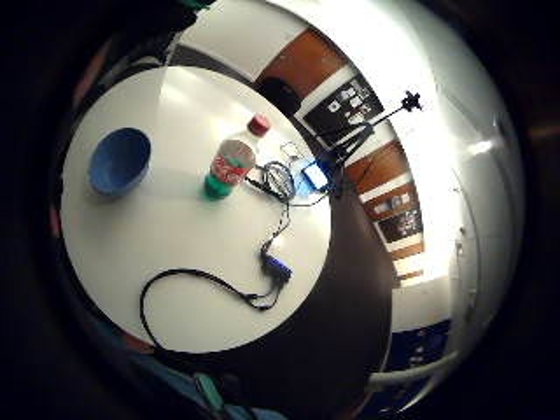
Input: Which has the larger depth value, pixel <277, 88> or pixel <254, 298>?
1: pixel <254, 298> 2: pixel <277, 88>
Output: 2
Input: Give me the range from the camera to pixel <167, 158>.
1: 0.129 metres 2: 0.067 metres 3: 0.247 metres
Output: 3
Input: 0.17 metres — is pixel <291, 254> closer than that to the camera?
1: No 2: Yes
Output: 1
Input: Depth estimate for pixel <196, 217>, please.
1: 0.410 metres 2: 0.163 metres 3: 0.259 metres
Output: 3
Input: What's the distance to pixel <240, 315> from the camera position?
1: 0.029 metres 2: 0.112 metres 3: 0.058 metres 4: 0.219 metres
Output: 4
Input: What's the camera's distance to pixel <244, 310>?
1: 0.426 metres 2: 0.229 metres
Output: 2
Input: Can you estimate how far pixel <240, 315> is from pixel <244, 310>? [metres]
Output: 0.015 metres
